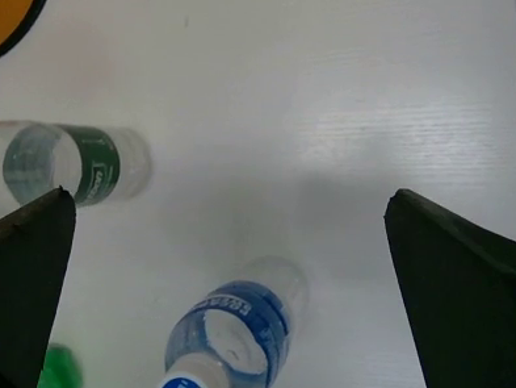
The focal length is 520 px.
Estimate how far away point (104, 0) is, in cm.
48.6
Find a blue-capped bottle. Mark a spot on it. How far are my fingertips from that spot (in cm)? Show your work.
Where the fingertips would meet: pixel (229, 200), depth ≈ 14.9 cm
Blue-capped bottle: pixel (227, 347), depth ≈ 26.0 cm
Forward = object depth − fingertip depth = 26.0 − 14.9 = 11.1 cm
Right of the fingertips ≈ -0.3 cm
Down from the fingertips ≈ 9.1 cm
Total distance = √(forward² + right² + down²) = √(11.1² + (-0.3)² + 9.1²) = 14.4 cm
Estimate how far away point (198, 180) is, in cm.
45.2
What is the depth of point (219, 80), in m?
0.453
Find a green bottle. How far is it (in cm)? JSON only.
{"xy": [59, 384], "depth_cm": 44.0}
